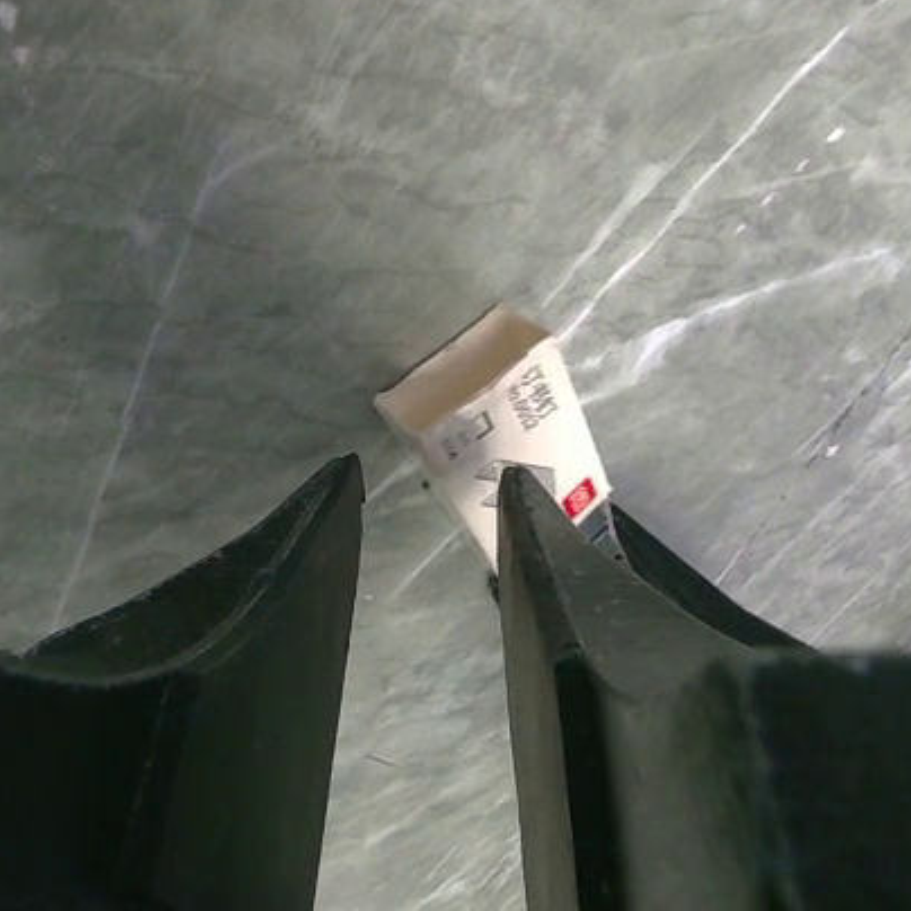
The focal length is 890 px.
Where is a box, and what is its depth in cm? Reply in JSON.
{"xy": [490, 404], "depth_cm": 15.5}
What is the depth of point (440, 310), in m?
0.16
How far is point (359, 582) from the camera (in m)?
0.19
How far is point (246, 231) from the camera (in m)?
0.13
